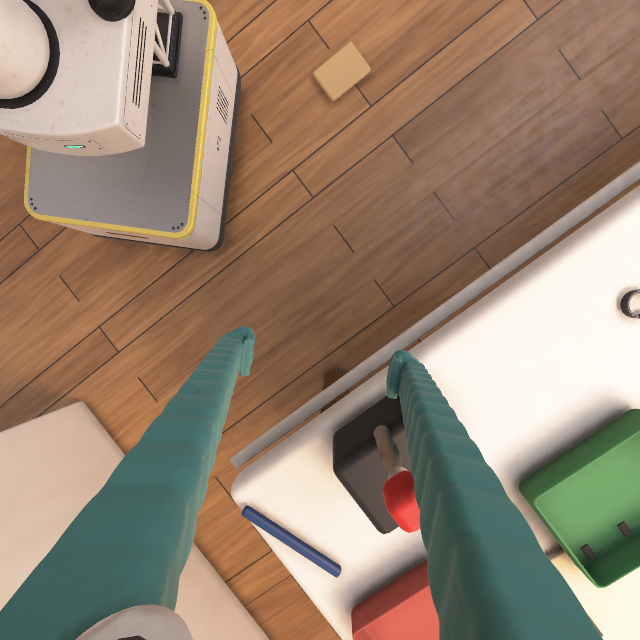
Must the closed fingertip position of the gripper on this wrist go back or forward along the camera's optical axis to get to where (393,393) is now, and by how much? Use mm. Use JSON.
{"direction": "back", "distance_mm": 36}

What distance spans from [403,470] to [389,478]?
1.2 centimetres

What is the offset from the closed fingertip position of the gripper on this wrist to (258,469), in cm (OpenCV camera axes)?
(-8.3, 15.4, 5.8)

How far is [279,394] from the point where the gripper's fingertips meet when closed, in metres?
0.840

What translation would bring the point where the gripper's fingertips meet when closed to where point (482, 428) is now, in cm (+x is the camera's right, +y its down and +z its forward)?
(20.0, 9.0, 3.5)

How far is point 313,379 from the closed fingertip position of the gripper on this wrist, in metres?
0.797

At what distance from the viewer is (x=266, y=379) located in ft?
3.549

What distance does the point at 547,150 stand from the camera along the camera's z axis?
98.1 centimetres

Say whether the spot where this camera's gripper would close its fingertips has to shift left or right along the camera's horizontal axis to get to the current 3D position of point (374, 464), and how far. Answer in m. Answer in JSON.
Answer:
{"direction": "right", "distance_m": 0.051}

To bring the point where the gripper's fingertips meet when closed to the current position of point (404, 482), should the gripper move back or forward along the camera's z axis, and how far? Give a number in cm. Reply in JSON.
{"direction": "back", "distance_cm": 13.3}

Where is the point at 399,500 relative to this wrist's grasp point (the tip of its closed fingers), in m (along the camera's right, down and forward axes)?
(0.046, 0.063, -0.139)

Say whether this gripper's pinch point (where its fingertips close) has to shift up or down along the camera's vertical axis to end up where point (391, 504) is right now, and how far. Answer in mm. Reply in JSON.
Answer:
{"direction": "down", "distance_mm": 67}

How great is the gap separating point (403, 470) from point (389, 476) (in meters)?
0.011

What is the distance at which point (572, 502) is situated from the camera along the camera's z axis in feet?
1.072

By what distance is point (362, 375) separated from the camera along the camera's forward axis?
0.387 metres

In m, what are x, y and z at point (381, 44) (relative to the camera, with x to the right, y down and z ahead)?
(0.225, -1.007, 0.985)

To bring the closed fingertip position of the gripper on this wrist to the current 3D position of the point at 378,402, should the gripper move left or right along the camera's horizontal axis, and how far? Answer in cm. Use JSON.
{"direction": "right", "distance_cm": 6.9}

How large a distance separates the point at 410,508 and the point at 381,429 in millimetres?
93

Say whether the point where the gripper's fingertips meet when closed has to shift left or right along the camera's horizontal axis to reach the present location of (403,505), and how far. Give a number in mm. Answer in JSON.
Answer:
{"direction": "right", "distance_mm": 48}

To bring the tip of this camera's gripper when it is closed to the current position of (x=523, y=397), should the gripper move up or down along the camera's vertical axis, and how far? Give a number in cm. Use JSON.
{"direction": "down", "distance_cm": 5.1}
